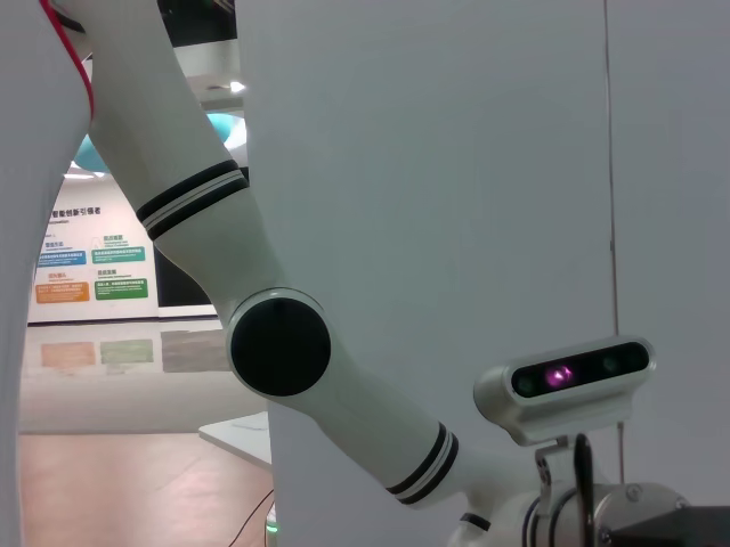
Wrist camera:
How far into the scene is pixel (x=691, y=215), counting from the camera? around 64.1 centimetres
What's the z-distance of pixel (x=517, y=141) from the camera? around 66.1 centimetres
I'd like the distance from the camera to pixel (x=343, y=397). around 42.0 centimetres
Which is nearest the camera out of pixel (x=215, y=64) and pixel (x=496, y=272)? pixel (x=496, y=272)
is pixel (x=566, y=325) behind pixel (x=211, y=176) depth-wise yes
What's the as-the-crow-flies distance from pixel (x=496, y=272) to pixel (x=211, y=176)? around 36.7 centimetres
